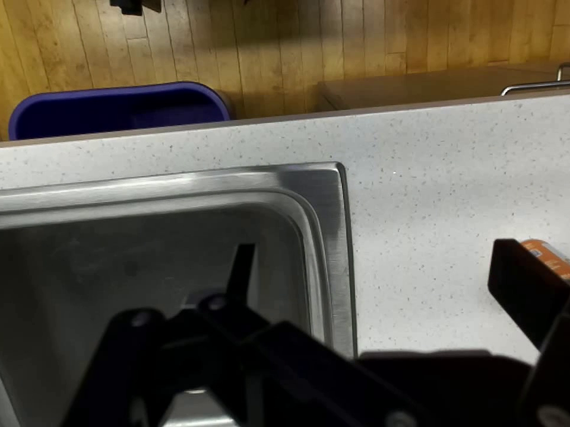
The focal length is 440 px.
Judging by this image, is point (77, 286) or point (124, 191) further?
point (77, 286)

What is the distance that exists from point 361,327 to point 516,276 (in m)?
0.37

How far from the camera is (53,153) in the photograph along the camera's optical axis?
416mm

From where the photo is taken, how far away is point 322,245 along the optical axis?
1.469ft

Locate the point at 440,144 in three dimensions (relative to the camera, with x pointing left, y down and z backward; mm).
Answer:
(-153, -68, -426)

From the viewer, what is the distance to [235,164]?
429 mm

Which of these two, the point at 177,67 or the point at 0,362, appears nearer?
the point at 0,362

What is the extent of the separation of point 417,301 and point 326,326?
0.10m

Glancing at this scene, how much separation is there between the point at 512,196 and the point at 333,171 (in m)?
0.19

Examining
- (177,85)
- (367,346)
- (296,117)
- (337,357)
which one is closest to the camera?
(337,357)

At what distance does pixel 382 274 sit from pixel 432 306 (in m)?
0.07

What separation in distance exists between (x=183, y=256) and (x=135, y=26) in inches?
37.60

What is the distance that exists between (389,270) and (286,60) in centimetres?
99.4

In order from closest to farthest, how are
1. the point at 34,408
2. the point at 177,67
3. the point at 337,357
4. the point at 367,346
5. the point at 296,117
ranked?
the point at 337,357, the point at 296,117, the point at 367,346, the point at 34,408, the point at 177,67

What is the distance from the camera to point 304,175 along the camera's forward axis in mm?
425

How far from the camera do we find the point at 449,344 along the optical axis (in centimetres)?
50.5

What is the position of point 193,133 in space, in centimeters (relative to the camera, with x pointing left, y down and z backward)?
(8.7, -7.7, -41.6)

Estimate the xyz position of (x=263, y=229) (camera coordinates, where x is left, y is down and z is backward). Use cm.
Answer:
(2.8, 2.1, -57.3)

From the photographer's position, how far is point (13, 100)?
1.35m

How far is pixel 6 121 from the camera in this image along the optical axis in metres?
1.37

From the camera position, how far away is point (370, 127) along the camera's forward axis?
41.9 cm

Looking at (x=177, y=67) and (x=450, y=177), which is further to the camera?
(x=177, y=67)

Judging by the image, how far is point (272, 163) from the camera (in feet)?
1.41
